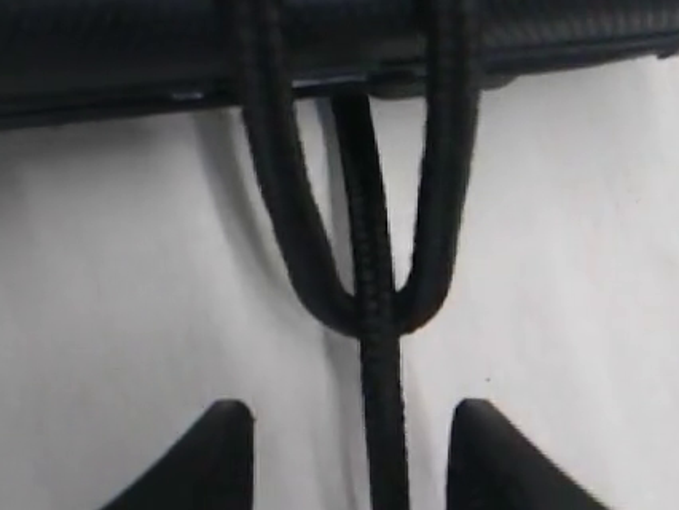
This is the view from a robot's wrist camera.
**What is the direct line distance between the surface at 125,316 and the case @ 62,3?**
0.07 m

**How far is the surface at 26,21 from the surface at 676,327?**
0.14 m

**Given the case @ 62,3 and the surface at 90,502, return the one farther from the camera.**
the surface at 90,502

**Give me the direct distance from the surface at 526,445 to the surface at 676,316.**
0.08 m

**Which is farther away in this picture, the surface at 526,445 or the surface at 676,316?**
the surface at 676,316

